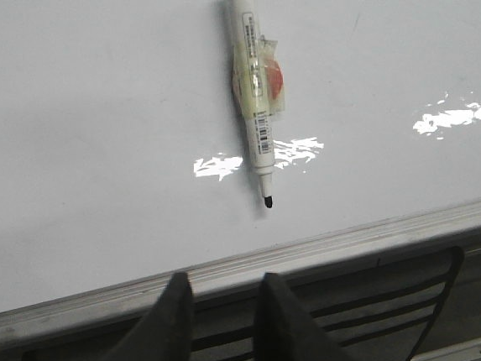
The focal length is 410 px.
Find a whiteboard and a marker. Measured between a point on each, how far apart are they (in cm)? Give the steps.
Whiteboard: pixel (100, 129), depth ≈ 24.8 cm
Marker: pixel (249, 69), depth ≈ 23.2 cm
Gap across the image ≈ 9.4 cm
Depth gap = 24.8 - 23.2 = 1.6 cm
Distance = √(gap across the image² + depth gap²) = √(9.4² + 1.6²) = 9.5 cm
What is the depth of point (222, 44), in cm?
25.1
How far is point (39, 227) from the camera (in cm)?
25.1
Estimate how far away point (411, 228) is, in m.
0.275
